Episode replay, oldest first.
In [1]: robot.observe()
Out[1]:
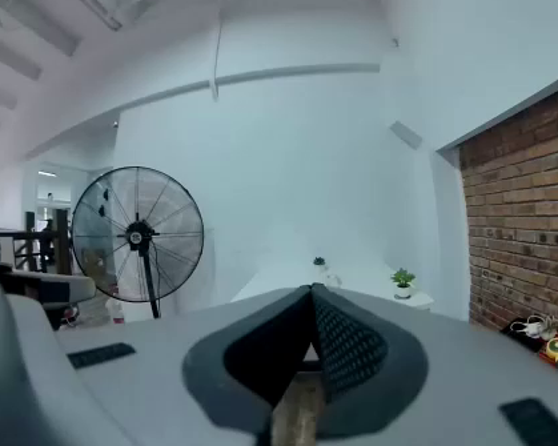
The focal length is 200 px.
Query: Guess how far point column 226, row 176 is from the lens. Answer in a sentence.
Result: Relative to the camera, point column 226, row 176 sits at a depth of 128 cm.
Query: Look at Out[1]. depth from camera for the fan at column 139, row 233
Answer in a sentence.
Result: The fan at column 139, row 233 has a depth from the camera of 107 cm.
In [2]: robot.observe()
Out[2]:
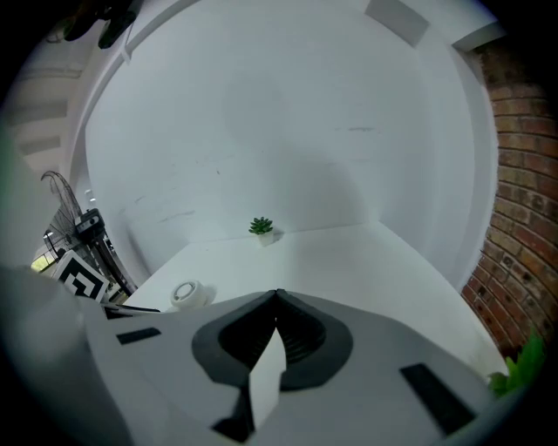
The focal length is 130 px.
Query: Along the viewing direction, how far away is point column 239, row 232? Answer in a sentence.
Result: Point column 239, row 232 appears at a camera distance of 48 cm.
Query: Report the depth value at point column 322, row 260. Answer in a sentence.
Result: Point column 322, row 260 lies at roughly 30 cm from the camera.
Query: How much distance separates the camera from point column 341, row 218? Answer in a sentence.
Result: In this image, the depth of point column 341, row 218 is roughly 41 cm.
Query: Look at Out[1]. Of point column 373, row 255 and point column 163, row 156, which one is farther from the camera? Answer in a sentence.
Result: Between point column 163, row 156 and point column 373, row 255, the more distant from the lens is point column 163, row 156.
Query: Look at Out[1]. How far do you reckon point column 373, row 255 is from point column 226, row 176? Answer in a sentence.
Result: distance from point column 373, row 255 to point column 226, row 176 is roughly 105 cm
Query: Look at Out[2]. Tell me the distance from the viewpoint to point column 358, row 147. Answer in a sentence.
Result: The depth of point column 358, row 147 is 32 cm.
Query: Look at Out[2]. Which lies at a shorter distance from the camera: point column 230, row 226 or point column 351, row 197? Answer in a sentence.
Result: In the depth comparison of point column 230, row 226 and point column 351, row 197, the closer one is point column 351, row 197.
